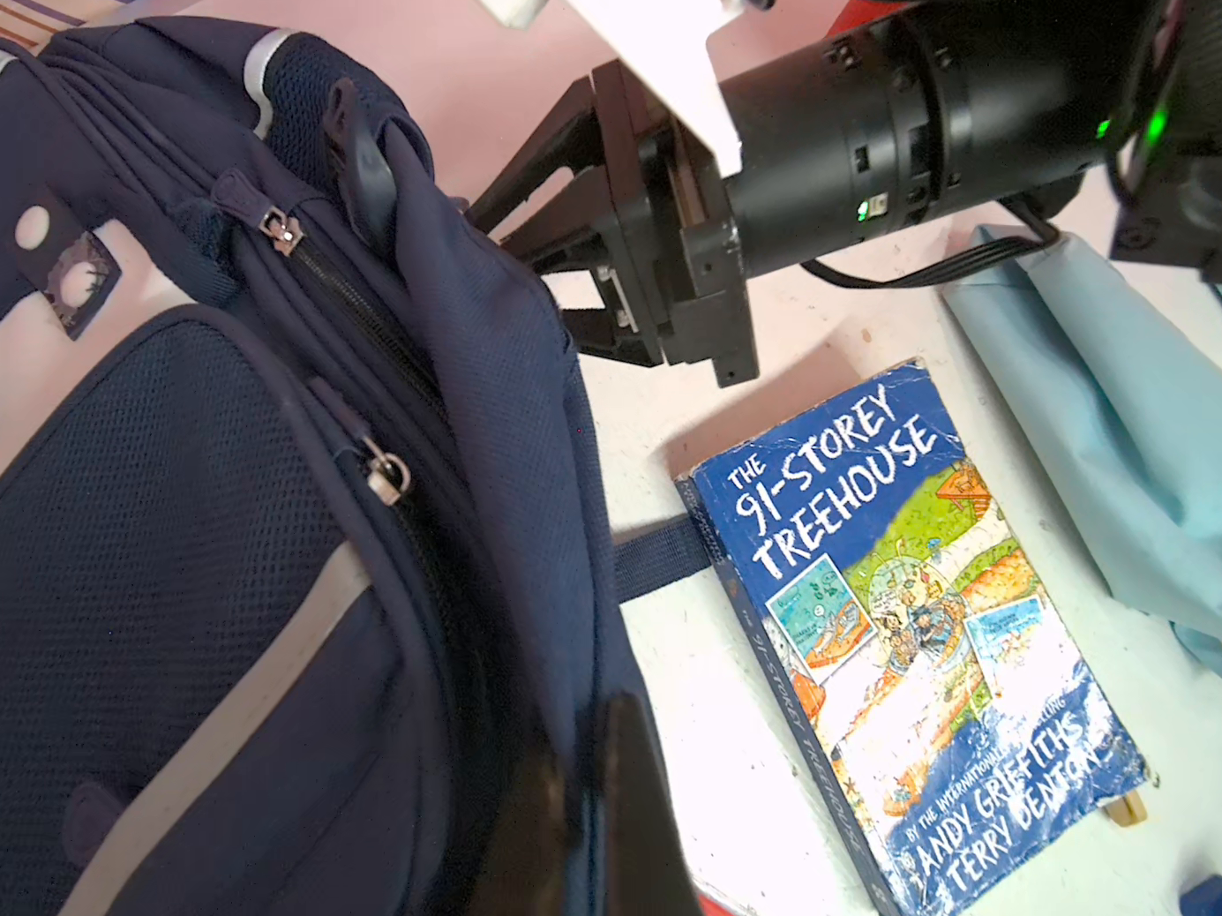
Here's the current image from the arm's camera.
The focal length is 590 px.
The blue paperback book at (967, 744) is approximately 13.3 cm in width.
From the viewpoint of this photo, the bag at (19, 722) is 14.4 cm away.
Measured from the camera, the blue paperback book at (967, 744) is 25.4 cm away.
